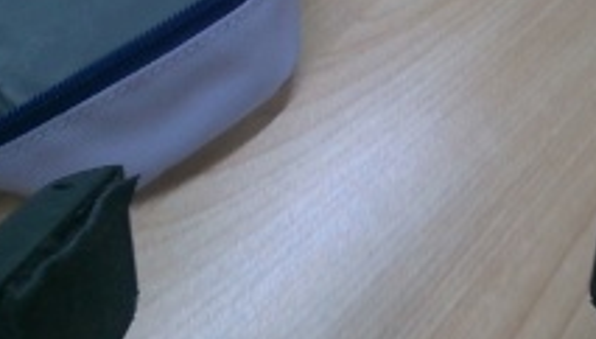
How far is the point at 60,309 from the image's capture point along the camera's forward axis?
78 mm

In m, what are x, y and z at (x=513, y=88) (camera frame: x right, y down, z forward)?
(0.074, -0.028, 0.207)

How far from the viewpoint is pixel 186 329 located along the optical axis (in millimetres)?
164

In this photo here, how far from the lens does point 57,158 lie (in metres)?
0.16

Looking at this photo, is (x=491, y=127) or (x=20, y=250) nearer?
(x=20, y=250)

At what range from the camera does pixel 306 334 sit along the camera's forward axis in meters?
0.16

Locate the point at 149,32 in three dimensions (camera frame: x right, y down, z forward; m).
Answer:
(-0.038, -0.035, 0.162)

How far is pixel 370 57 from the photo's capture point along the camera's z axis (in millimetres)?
212

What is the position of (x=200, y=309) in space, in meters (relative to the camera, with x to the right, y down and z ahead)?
(-0.027, 0.039, 0.167)

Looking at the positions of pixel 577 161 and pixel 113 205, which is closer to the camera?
pixel 113 205

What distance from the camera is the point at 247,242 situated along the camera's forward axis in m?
0.18

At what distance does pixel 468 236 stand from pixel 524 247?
0.67 inches

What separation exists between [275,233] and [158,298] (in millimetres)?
38

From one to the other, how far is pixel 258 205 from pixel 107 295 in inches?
3.64

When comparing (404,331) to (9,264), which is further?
(404,331)

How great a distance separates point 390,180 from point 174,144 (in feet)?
0.22

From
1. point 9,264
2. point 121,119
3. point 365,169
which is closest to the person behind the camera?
point 9,264

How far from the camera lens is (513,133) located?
198mm

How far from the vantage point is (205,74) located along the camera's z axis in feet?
0.56

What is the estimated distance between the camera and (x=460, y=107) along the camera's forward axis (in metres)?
0.20

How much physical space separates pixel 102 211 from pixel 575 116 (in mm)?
166

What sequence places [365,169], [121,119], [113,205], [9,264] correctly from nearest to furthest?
[9,264], [113,205], [121,119], [365,169]
